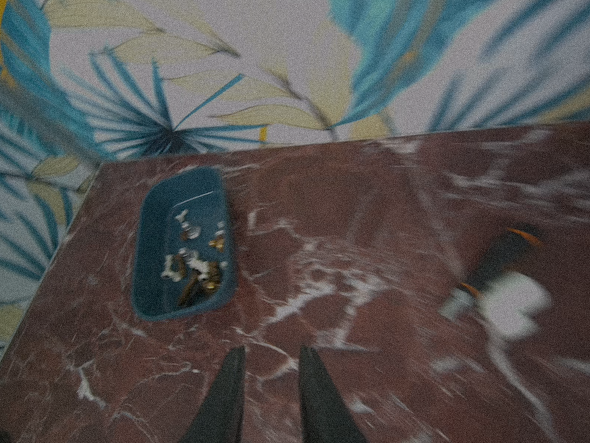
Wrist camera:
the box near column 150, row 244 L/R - Left.
